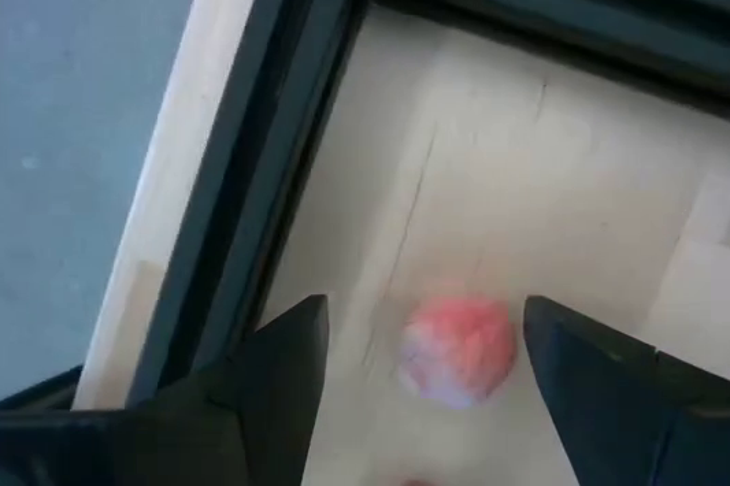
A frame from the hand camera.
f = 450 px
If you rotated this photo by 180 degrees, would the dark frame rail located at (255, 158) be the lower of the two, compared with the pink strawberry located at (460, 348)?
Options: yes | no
yes
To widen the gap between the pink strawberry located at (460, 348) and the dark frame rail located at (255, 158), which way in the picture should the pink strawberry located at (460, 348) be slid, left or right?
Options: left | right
right
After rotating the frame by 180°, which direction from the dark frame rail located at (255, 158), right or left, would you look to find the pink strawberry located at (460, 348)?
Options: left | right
left
